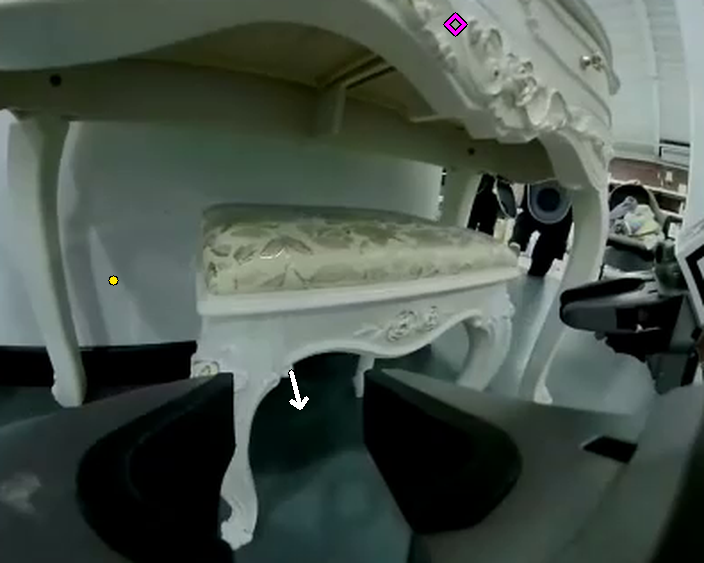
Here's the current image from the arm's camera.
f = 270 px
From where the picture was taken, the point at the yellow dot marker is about 38.0 centimetres away.
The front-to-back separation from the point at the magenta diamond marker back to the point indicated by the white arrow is 44.7 centimetres.
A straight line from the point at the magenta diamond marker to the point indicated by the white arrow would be 63.2 centimetres long.
